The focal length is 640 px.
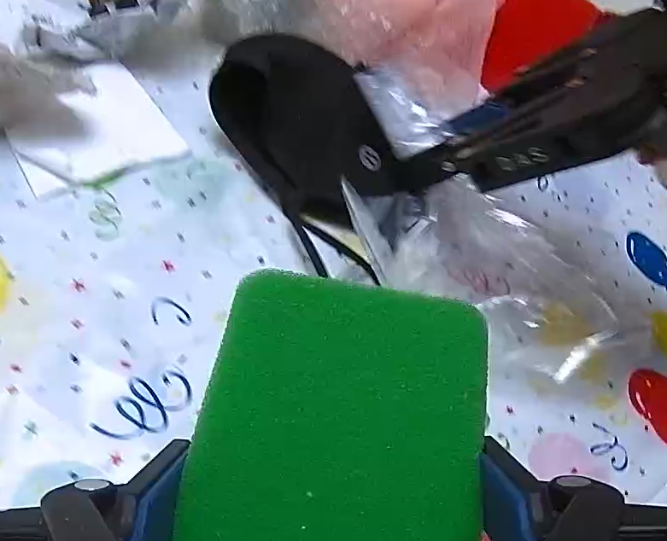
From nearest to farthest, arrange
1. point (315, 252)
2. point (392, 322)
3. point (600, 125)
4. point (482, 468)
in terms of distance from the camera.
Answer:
point (482, 468)
point (392, 322)
point (600, 125)
point (315, 252)

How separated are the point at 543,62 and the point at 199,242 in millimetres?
194

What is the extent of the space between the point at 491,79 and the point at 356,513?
0.419 metres

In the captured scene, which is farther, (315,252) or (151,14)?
(151,14)

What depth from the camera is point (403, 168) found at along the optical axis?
1.045 feet

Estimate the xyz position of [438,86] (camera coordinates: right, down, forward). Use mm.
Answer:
(70, -124, 414)

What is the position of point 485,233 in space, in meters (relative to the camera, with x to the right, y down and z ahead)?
(0.081, -0.020, 0.335)

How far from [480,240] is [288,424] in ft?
0.717

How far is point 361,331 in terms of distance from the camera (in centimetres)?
15.3

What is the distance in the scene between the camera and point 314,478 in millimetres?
129

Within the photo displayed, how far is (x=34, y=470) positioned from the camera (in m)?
0.206

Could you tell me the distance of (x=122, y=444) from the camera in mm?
223

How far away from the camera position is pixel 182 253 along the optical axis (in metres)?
0.290

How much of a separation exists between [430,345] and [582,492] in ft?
0.200

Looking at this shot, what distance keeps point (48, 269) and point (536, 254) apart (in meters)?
0.253

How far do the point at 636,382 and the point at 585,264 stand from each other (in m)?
0.085

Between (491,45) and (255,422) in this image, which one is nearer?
(255,422)

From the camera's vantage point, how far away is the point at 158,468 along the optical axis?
0.397 ft

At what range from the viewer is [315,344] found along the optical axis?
0.491ft

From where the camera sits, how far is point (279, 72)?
33.0cm

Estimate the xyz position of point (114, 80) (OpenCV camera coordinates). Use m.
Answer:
(-0.132, -0.116, 0.362)

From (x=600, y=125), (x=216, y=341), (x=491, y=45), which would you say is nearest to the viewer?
(x=600, y=125)

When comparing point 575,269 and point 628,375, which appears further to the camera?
point 575,269
